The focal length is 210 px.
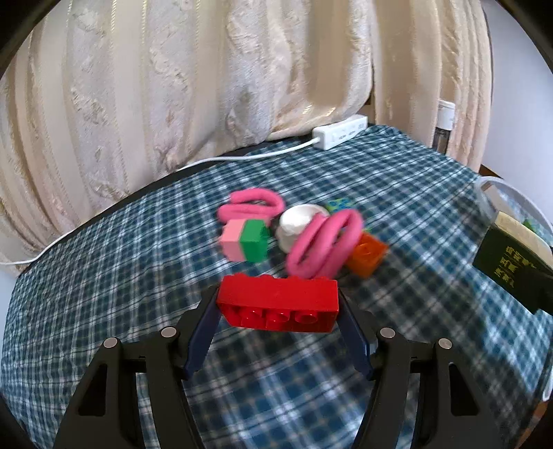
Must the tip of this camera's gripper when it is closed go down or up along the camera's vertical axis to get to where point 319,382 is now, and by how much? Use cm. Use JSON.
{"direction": "down", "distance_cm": 7.2}

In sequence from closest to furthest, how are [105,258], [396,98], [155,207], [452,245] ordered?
[452,245], [105,258], [155,207], [396,98]

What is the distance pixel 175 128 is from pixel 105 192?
8.30 inches

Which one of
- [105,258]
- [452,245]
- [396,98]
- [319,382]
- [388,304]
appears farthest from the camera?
[396,98]

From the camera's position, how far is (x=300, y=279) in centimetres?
11.2

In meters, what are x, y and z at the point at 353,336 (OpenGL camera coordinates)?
(0.033, -0.044, -0.081)

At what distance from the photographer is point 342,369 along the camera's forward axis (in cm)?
12.9

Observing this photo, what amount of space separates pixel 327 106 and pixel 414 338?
1.401 ft

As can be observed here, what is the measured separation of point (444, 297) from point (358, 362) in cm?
14.9

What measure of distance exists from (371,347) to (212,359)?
5.13 inches

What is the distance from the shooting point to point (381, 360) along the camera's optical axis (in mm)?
62

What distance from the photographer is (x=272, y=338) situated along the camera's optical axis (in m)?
0.15

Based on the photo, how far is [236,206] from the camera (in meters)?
0.26

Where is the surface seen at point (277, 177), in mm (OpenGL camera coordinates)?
(-1, 92, -335)

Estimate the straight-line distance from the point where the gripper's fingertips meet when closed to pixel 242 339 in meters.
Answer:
0.06

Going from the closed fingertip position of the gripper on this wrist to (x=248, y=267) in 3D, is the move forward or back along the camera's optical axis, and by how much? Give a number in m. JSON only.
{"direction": "forward", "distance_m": 0.081}

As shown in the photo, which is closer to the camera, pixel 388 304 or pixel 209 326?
pixel 209 326

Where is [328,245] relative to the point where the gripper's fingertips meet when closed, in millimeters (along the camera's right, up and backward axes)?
(43, 25, -44)

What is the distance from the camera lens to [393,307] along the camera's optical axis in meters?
0.16

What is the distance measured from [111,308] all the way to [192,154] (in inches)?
12.92

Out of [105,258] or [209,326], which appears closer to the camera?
[209,326]

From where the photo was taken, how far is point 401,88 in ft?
1.41

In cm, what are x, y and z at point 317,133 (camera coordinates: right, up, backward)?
(7.9, 19.8, -38.0)

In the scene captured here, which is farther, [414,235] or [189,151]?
[189,151]

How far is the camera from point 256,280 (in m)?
0.11

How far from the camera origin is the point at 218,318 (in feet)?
0.34
